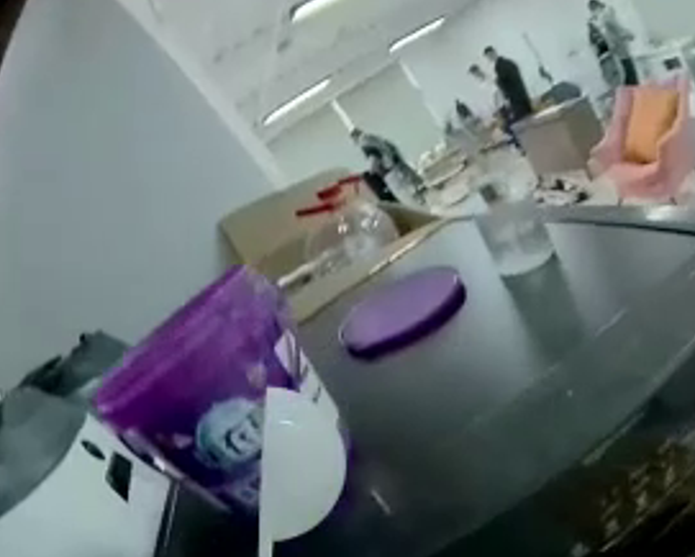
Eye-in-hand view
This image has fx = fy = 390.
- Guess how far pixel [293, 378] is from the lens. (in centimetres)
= 24.7
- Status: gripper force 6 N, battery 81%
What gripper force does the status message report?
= 6 N
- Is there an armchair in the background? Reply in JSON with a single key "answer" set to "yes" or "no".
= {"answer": "yes"}
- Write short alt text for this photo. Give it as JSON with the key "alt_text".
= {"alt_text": "Tilted view of a dark tabletop with a purple tub, a round lid, a clear cup and a cardboard box, with people in a bright room behind"}
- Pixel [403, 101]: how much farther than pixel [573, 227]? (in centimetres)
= 574.3
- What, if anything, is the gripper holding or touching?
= Can't tell; no clear grip visible
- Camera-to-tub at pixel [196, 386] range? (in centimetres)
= 20.8
